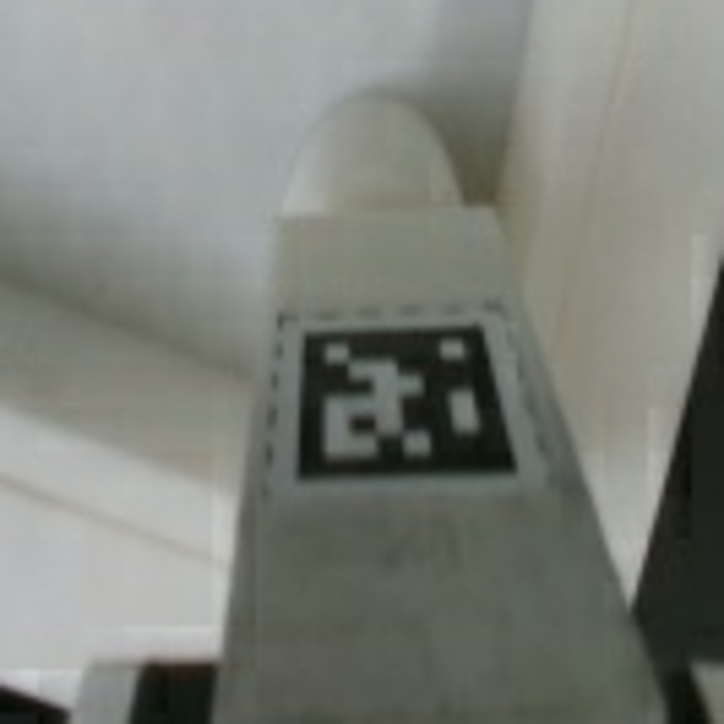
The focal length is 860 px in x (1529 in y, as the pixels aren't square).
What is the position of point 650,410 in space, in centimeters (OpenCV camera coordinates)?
(4.4, 0.4, 13.1)

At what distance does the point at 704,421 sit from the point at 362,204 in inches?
3.01

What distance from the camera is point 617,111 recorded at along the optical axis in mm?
120

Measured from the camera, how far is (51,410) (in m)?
0.13

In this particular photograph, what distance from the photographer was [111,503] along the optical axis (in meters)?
0.13

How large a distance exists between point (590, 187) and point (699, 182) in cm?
1.5

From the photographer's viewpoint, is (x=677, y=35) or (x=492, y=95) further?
(x=492, y=95)

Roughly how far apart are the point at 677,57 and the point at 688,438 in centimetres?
5.9

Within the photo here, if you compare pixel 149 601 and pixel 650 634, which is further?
pixel 650 634

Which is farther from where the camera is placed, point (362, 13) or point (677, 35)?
point (362, 13)

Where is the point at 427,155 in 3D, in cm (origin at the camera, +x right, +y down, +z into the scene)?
(1.1, -1.9, 13.8)

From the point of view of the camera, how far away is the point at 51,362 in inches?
5.45

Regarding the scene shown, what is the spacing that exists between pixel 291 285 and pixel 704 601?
0.11 meters

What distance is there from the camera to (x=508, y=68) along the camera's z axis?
0.472 feet

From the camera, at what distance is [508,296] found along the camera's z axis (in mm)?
96

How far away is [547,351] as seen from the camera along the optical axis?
5.08 inches

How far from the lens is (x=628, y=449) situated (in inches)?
5.23

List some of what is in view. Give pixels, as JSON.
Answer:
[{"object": "leg", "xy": [400, 487]}]
